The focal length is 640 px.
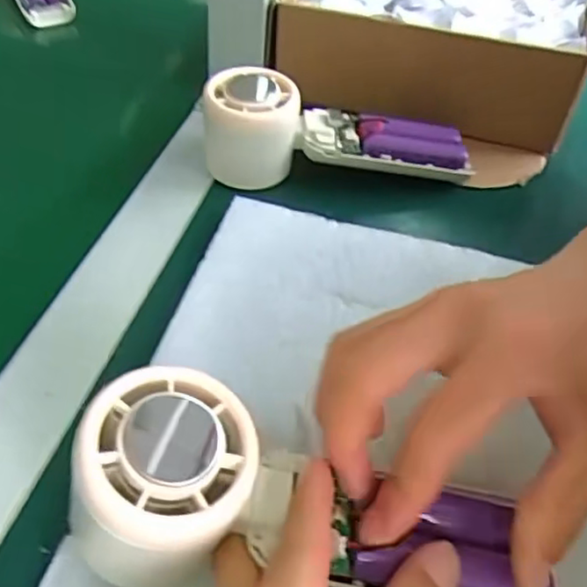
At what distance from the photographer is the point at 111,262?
1.105 feet

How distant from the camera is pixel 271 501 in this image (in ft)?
0.718

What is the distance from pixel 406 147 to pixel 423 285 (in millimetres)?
102

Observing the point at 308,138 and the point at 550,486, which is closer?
the point at 550,486

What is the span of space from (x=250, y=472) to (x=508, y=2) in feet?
1.278

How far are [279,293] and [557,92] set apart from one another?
224 millimetres

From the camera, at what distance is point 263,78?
0.373 metres

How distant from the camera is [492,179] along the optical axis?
404mm

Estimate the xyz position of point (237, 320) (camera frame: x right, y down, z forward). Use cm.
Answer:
(-2.7, 1.3, 30.6)

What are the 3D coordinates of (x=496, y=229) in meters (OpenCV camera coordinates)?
(0.125, -0.040, 0.401)

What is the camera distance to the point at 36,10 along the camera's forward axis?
50.6 cm

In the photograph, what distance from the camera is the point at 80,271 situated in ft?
1.068

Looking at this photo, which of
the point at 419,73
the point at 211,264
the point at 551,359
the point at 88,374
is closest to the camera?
the point at 551,359

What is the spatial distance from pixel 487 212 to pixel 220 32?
11.46 inches

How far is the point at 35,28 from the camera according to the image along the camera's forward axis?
0.513m

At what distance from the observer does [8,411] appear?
0.272 metres

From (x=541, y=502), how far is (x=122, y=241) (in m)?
0.240

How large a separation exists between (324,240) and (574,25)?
0.801 ft

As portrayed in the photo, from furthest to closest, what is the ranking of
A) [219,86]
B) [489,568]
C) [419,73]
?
1. [419,73]
2. [219,86]
3. [489,568]

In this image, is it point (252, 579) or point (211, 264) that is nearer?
point (252, 579)

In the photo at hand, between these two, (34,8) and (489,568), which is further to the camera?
(34,8)

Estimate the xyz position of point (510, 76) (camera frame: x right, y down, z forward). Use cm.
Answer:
(13.5, -13.6, 39.7)

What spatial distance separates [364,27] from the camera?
0.398 meters
